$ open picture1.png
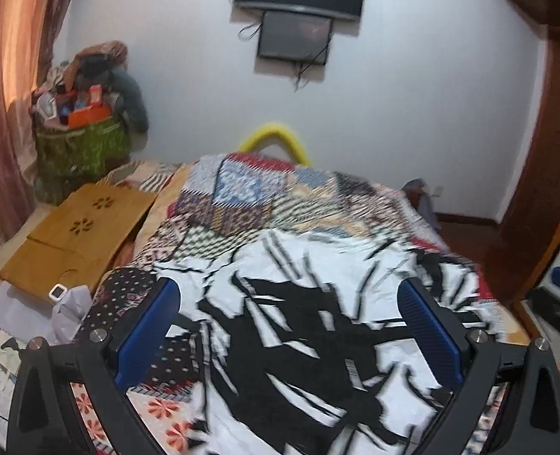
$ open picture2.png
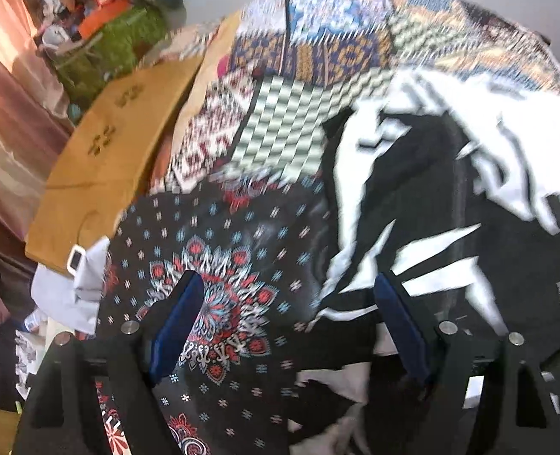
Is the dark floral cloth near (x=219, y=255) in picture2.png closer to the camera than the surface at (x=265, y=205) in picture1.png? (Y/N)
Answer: Y
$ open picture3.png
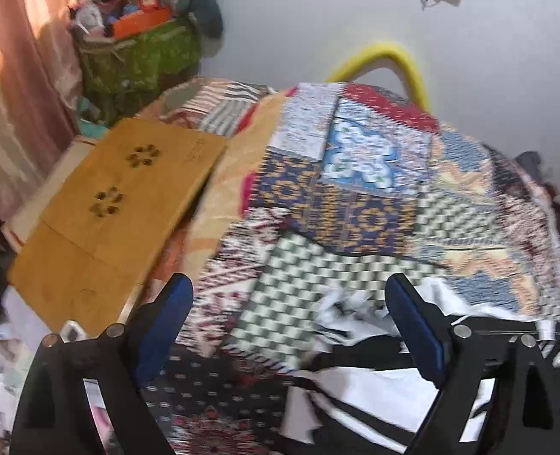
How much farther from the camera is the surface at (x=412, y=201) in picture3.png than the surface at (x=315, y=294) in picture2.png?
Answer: 23 cm
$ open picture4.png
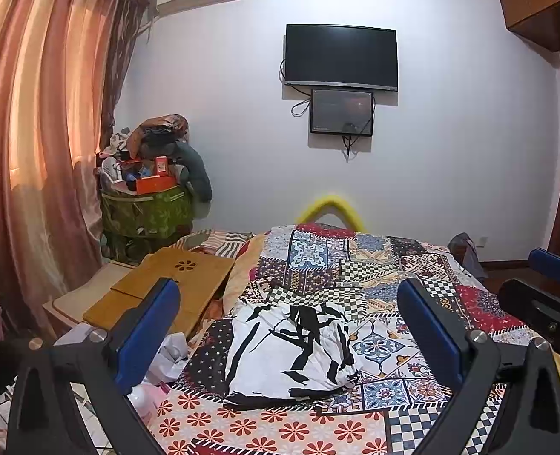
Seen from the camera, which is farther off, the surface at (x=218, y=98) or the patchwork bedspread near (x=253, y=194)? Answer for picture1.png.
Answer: the surface at (x=218, y=98)
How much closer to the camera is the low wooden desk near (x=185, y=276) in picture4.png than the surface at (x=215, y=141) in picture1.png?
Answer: 73 cm
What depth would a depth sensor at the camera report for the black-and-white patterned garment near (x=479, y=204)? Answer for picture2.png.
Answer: ~14 cm
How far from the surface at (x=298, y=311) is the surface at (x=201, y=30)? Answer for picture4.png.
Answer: ~199 cm
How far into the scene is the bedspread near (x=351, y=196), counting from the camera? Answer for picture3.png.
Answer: ~43 cm
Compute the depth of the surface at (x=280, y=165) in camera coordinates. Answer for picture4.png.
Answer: ~173 cm
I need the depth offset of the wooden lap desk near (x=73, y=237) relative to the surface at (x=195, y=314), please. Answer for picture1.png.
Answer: ~19 cm
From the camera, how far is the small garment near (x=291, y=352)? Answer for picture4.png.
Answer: ~44 cm
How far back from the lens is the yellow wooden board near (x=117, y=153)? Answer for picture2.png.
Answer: ~39 cm
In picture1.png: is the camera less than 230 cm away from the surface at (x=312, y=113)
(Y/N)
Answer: Y
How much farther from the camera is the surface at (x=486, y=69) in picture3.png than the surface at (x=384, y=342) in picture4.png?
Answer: 32 cm
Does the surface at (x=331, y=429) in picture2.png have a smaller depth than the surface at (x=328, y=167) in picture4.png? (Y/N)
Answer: Y
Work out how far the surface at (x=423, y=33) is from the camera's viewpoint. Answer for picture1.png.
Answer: ~113 cm
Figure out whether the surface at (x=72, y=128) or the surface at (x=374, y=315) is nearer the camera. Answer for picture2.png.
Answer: the surface at (x=374, y=315)
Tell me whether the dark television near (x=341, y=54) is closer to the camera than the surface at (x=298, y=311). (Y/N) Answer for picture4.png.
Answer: N
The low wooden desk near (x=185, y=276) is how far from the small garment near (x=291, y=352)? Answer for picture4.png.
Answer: ~54 cm
